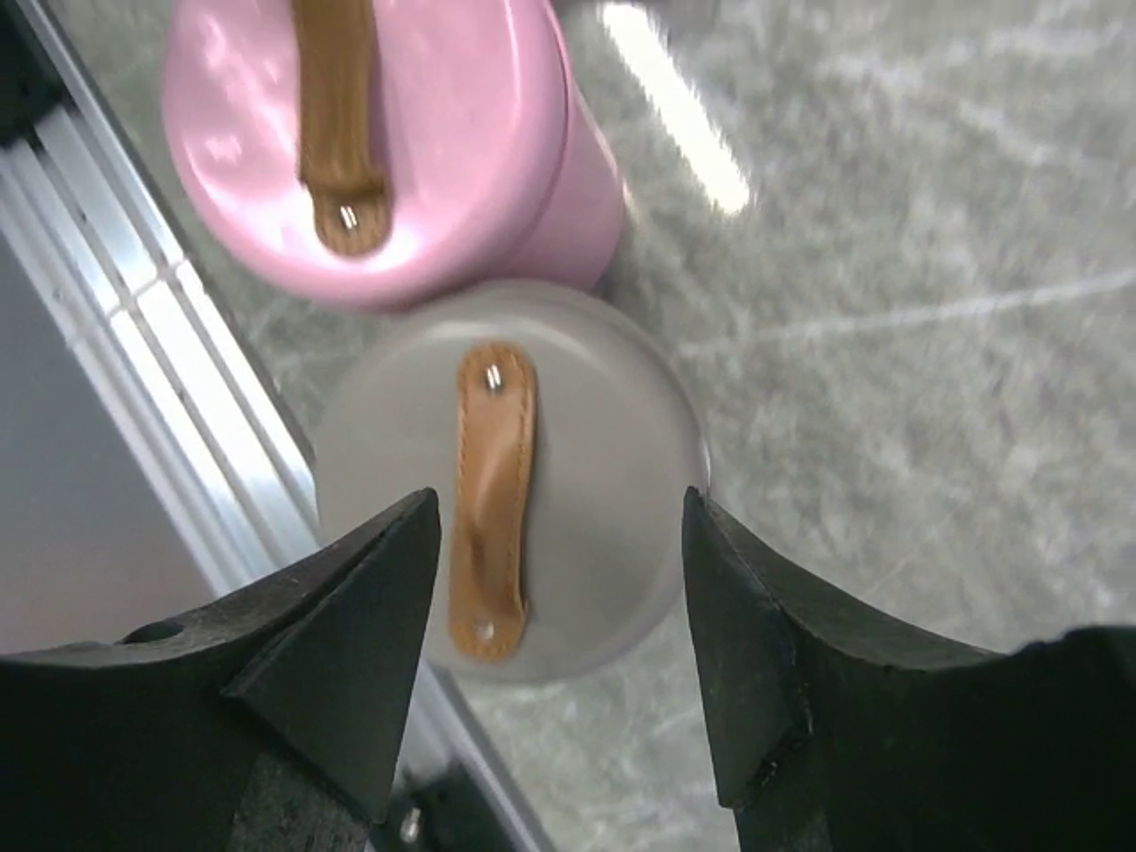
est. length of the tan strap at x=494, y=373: 8 cm
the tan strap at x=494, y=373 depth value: 17 cm
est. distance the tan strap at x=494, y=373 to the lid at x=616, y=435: 3 cm
